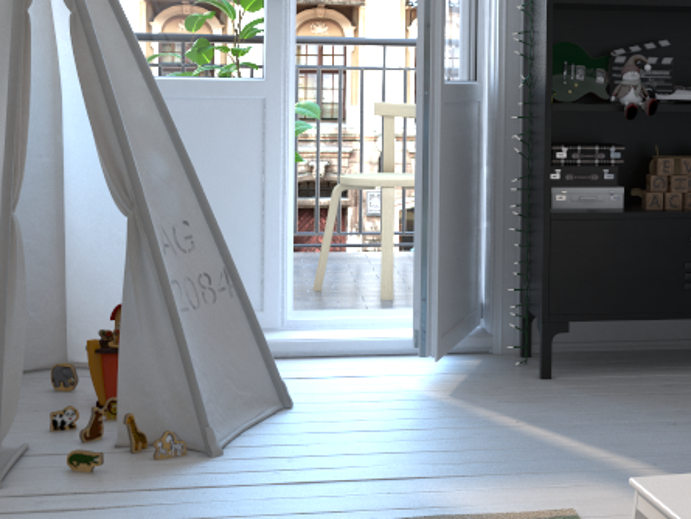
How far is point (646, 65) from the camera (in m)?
4.139
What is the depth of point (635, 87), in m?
3.830
